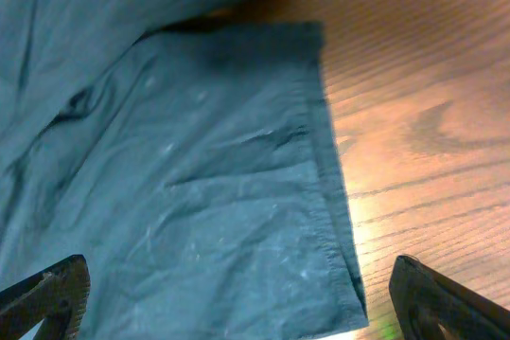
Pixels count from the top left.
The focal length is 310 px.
| the fabric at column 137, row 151 left or right of hand | left |
| gripper advance to level with the fabric (cm) | 17.1 |
